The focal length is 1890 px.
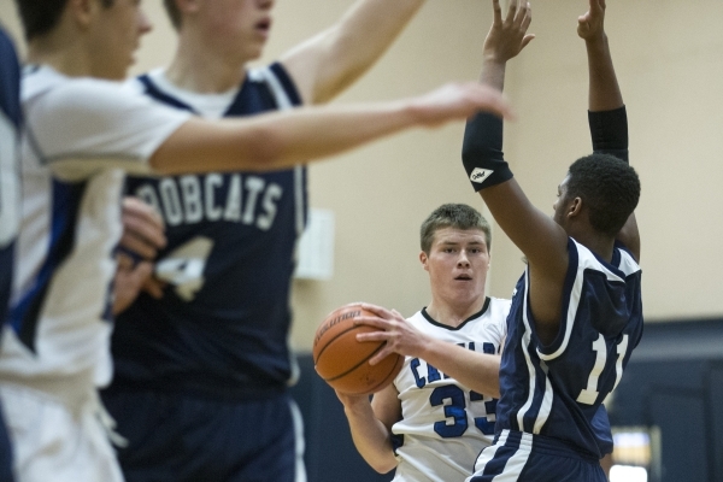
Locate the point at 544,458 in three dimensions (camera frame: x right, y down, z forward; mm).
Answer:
(653, 778, 6746)

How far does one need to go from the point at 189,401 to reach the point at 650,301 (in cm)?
987

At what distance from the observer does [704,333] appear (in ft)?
43.1

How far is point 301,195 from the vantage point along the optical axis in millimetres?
4449

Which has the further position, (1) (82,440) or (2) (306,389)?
(2) (306,389)

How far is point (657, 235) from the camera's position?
13883mm

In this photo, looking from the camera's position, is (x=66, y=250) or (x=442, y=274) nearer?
(x=66, y=250)

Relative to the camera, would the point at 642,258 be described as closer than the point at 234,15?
No

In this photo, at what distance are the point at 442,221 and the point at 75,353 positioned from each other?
5.81 m

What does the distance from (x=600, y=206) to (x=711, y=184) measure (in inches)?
268

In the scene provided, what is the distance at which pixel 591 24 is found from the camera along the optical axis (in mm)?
8039

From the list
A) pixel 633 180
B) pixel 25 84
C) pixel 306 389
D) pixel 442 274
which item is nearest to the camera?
pixel 25 84

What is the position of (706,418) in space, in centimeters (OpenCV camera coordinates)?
(231, 119, 1262)

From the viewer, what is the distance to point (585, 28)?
8.07 m

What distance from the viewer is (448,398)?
865 cm

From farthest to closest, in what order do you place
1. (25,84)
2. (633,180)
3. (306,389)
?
(306,389)
(633,180)
(25,84)

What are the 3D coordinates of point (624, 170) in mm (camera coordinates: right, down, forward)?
(982, -263, 7039)

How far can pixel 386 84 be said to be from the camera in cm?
1399

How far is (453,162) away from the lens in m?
15.0

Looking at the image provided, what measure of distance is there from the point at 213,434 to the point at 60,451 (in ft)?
2.15

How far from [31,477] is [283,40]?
949 cm

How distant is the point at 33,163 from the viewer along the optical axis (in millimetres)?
3541

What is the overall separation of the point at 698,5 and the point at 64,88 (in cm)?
1130
